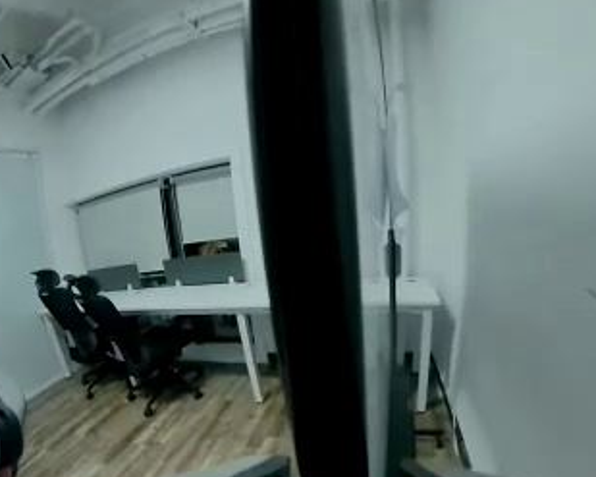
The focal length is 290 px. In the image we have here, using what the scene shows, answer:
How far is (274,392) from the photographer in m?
1.93

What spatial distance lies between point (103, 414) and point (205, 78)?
2751 millimetres

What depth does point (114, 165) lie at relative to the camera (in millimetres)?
2654

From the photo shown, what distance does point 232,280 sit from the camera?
2.36m

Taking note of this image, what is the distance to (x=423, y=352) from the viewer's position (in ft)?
4.90

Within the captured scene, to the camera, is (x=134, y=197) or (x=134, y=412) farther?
(x=134, y=197)

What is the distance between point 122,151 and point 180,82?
810mm

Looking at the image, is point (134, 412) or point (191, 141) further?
point (191, 141)

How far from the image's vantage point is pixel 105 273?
8.748 ft

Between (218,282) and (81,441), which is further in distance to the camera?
(218,282)

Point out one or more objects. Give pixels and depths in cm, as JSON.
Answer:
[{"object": "long white counter", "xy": [230, 298], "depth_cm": 194.2}]

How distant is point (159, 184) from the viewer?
8.564ft

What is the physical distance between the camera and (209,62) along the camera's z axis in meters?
2.37

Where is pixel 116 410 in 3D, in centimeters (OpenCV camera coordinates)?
(-144.4, 121.0, 183.2)

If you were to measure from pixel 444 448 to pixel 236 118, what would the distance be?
8.878ft

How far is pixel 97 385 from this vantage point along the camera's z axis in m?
2.21

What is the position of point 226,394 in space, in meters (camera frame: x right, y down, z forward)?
(-0.566, 1.129, 1.952)

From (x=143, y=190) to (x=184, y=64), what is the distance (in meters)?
1.13
